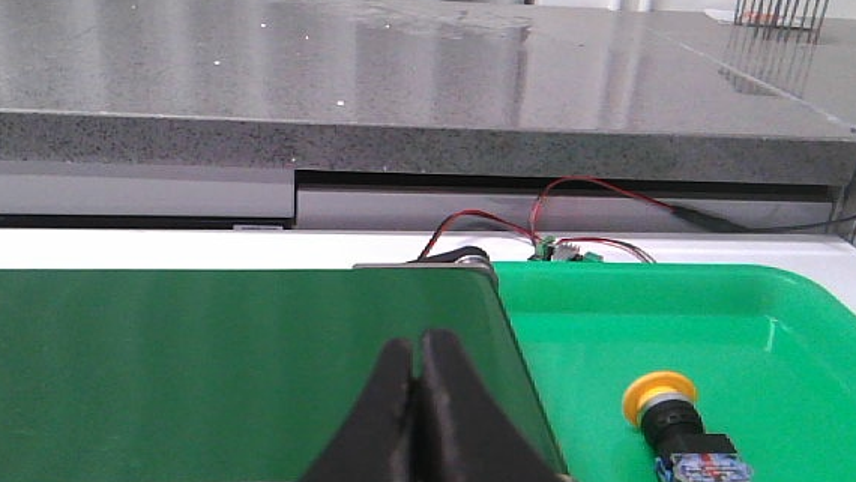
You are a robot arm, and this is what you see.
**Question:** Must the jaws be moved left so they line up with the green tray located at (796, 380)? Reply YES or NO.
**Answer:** NO

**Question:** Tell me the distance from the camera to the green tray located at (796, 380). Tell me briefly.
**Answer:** Roughly 0.440 metres.

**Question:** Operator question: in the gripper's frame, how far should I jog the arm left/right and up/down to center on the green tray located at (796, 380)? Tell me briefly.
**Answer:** The gripper should go 0.221 metres right and 0.188 metres down.

